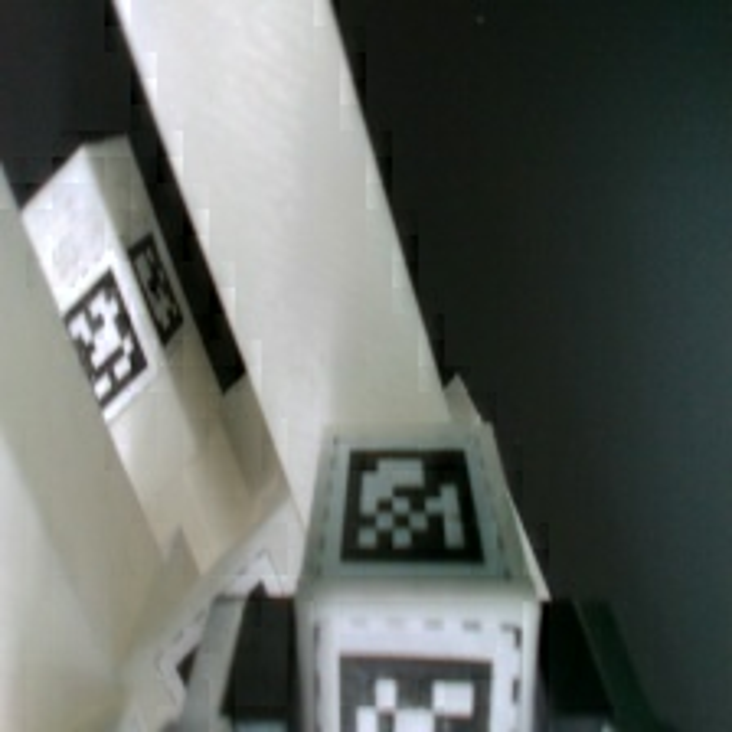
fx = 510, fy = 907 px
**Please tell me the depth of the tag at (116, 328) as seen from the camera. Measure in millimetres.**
Somewhere near 158 mm.

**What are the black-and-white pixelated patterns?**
Fiducial marker tags

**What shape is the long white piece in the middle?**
It is a long, straight-edged strip.

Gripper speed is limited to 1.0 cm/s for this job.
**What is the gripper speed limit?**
The gripper speed limit is 1.0 cm/s.

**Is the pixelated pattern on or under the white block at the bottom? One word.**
On

